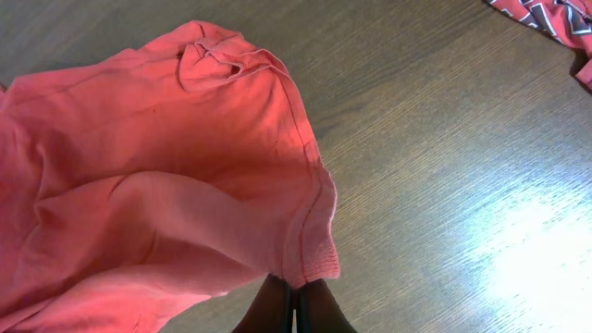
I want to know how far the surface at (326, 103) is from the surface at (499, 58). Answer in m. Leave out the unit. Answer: 0.179
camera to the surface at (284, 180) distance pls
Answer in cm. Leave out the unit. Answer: 28.8
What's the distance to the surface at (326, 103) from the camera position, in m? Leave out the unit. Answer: 0.325
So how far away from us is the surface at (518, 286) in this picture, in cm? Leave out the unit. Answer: 29.3
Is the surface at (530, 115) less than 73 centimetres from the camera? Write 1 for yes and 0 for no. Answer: 1
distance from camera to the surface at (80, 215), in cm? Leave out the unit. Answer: 31.7
